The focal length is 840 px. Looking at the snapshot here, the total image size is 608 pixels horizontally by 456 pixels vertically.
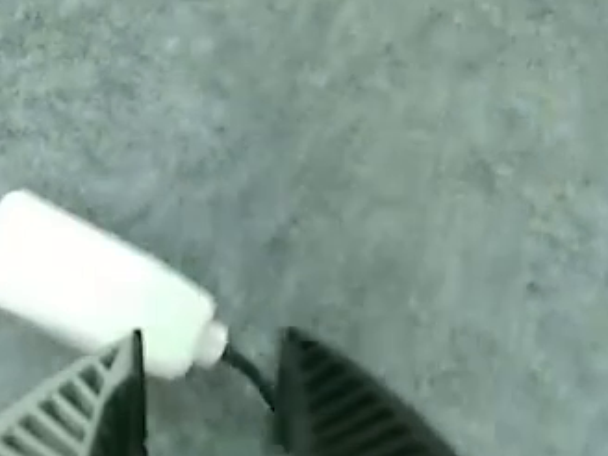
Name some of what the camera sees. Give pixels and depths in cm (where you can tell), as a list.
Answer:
- white plug [82, 290]: 16.2 cm
- carpet [471, 39]: 25.6 cm
- cord [249, 371]

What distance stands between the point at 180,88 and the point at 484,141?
9.4 cm

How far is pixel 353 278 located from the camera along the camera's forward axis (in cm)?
22.3

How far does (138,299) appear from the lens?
16.7cm

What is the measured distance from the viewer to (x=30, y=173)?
7.49 inches

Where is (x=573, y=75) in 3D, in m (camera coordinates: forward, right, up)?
(0.271, 0.084, 0.048)

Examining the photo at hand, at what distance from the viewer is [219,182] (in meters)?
0.211

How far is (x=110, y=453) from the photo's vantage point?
105 millimetres

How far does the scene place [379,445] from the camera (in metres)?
0.101

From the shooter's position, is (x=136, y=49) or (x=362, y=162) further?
(x=362, y=162)

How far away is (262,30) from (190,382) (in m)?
0.095

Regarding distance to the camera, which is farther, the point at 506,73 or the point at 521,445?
the point at 506,73

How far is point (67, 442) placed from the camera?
9.9 cm

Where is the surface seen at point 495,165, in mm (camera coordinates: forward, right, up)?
(251, 56, 18)

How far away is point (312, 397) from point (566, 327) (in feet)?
0.519

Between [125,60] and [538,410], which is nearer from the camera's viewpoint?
[125,60]

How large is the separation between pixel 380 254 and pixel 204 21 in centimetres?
7.8

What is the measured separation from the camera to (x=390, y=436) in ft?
0.337
